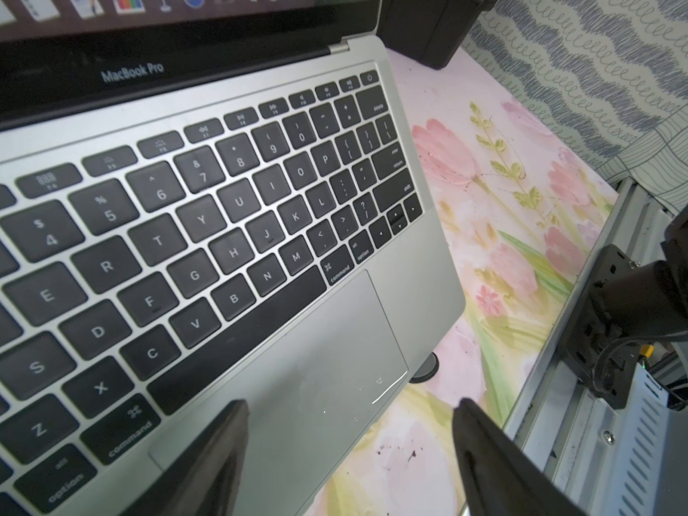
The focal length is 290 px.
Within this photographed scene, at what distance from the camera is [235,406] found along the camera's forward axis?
9.0 cm

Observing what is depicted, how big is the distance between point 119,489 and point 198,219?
0.346ft

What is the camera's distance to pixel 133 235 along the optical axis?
0.119m

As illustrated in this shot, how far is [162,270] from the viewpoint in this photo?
0.125 m

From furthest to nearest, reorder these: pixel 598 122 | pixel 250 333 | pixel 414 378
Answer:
pixel 598 122 > pixel 414 378 > pixel 250 333

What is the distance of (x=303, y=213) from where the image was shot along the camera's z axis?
0.163 m

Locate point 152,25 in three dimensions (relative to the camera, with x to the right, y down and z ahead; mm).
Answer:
(-71, -81, 107)

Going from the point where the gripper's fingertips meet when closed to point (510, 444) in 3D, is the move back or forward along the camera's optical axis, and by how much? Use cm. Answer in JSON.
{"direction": "back", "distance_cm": 2.3}

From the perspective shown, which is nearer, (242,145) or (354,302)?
(242,145)

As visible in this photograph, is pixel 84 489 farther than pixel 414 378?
No

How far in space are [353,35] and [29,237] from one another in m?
0.184

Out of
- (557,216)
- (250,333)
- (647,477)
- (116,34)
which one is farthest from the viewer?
(557,216)

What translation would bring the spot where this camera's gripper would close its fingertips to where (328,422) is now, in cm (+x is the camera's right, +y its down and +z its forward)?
(-1.2, 4.4, 8.0)

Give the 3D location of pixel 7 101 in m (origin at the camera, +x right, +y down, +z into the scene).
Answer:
(-0.108, -0.047, 0.094)

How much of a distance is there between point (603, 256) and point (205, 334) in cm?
42.3

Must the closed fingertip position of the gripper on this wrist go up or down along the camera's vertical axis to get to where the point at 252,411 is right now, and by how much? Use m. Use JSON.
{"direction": "down", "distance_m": 0.024}

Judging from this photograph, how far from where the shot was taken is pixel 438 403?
221 millimetres

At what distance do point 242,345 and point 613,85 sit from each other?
61.2 centimetres

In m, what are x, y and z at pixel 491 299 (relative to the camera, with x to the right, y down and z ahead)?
(0.143, 0.037, 0.277)

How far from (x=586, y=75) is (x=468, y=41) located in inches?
8.17

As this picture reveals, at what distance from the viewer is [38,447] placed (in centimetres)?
10.6

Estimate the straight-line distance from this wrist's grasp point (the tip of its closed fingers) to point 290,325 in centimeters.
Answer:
7.3

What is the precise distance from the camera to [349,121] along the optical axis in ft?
0.585

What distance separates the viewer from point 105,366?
0.380ft

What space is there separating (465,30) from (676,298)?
367 mm

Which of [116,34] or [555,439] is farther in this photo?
[555,439]

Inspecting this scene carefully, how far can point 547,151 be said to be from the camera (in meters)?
0.422
